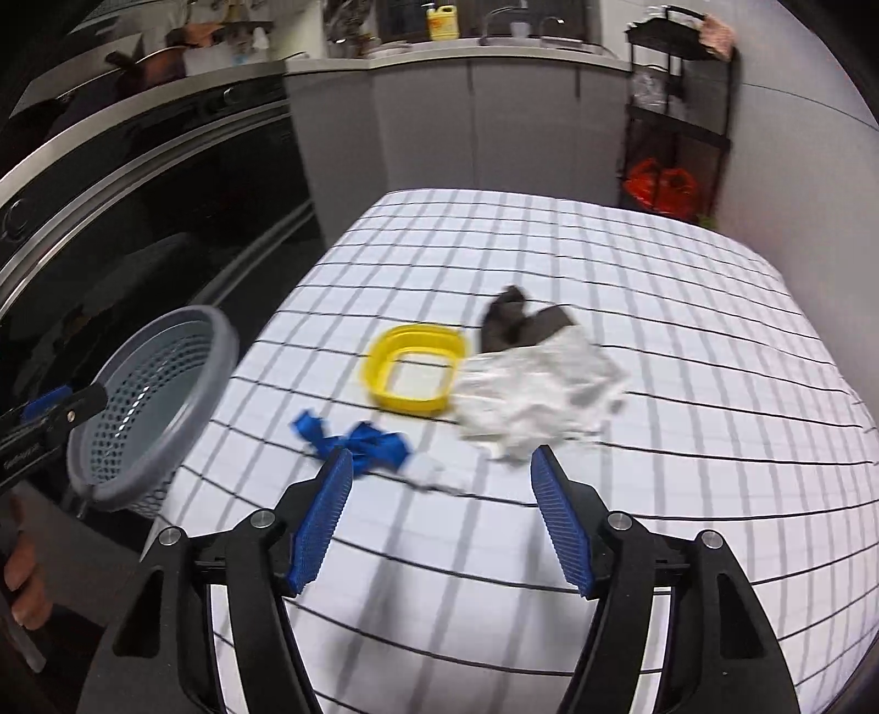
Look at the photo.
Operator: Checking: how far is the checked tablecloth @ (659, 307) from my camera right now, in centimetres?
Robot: 28.7
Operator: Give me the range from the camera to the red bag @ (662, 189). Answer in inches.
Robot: 25.0
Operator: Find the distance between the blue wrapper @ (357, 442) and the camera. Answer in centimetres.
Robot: 20.5
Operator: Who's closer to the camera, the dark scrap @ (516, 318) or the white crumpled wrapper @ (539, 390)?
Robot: white crumpled wrapper
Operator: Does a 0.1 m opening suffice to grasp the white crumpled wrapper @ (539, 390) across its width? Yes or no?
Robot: Yes.
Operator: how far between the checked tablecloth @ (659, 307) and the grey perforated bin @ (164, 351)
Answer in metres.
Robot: 0.611
